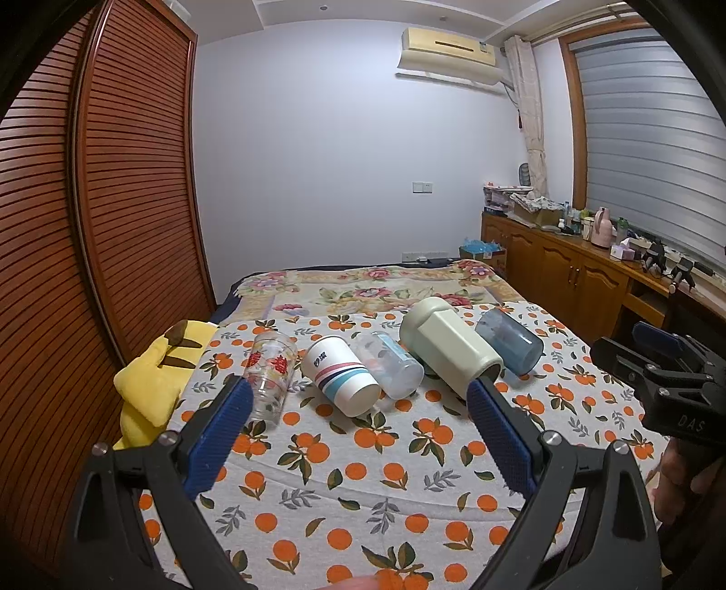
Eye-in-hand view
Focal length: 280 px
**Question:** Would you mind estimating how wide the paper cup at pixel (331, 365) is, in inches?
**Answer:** 2.2 inches

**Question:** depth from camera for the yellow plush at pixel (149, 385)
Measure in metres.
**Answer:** 0.414 metres

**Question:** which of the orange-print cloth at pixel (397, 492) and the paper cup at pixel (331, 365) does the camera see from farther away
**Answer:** the paper cup

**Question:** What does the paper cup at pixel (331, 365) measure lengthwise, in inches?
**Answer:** 4.0 inches

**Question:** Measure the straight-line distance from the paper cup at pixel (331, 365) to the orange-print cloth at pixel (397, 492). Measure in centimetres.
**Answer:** 15.7 centimetres

